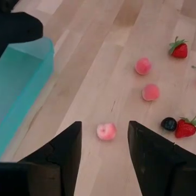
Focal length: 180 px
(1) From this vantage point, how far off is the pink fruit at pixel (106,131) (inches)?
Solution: 11.6 inches.
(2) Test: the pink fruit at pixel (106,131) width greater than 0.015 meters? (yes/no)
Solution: Yes.
